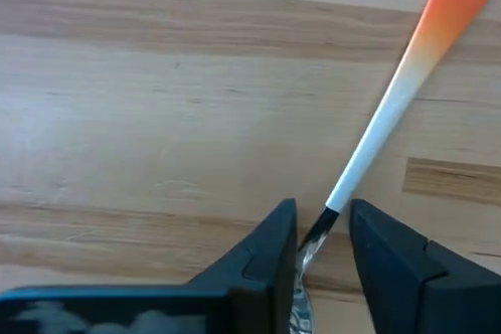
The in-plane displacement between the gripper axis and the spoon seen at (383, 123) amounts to 0.015 metres right and 0.031 metres up.
